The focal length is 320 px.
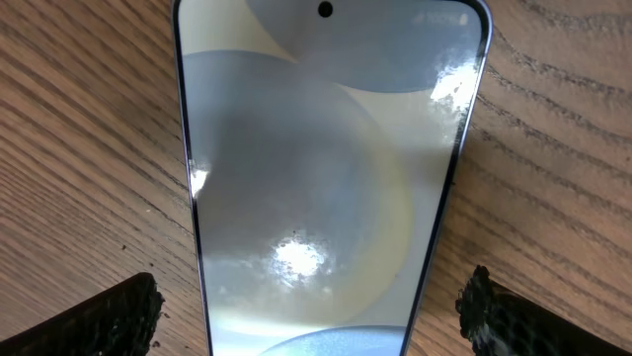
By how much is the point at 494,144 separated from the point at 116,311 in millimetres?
108

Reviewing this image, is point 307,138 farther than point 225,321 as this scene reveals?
No

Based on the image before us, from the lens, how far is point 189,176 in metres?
0.104

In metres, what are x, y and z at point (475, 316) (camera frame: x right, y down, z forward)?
(0.047, 0.041, 0.094)

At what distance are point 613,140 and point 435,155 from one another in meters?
0.050

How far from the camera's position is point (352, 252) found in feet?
0.329

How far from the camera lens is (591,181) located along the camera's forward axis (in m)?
0.092

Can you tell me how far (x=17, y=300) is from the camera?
0.137m

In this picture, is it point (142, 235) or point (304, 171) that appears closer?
point (304, 171)

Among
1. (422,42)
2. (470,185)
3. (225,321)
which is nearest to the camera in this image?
(422,42)

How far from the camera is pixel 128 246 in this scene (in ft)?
0.388

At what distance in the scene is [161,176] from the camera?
0.105m

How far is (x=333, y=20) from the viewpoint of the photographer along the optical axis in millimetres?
73

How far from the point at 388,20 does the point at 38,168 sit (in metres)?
0.121

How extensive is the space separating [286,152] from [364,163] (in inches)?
0.85

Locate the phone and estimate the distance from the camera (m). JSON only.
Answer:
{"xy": [326, 178], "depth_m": 0.091}

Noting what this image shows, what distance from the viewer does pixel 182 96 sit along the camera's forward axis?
0.282 ft

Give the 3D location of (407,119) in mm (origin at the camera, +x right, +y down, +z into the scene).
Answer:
(23, -15, 82)
